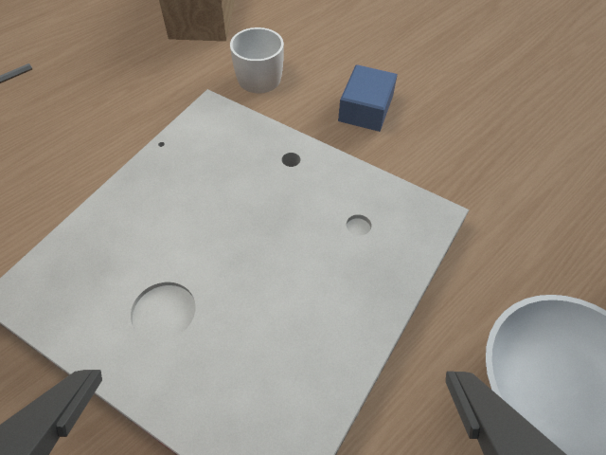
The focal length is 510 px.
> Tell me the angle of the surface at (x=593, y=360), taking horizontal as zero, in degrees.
11
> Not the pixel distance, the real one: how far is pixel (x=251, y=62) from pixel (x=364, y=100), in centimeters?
8.3
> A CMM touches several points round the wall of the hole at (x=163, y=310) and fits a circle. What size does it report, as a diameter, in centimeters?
3.3
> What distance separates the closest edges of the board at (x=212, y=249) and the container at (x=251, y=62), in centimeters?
2.5
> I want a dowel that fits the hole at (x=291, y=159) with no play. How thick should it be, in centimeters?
1.2
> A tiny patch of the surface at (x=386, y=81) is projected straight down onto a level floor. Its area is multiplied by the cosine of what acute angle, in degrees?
1
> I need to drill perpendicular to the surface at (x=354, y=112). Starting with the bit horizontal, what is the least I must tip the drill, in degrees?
0
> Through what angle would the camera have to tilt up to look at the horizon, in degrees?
56
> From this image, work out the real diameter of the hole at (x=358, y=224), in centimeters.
1.5
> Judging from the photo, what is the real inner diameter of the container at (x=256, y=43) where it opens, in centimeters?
3.5
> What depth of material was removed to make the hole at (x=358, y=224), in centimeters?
0.4
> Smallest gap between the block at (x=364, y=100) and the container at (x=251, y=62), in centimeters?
5.1
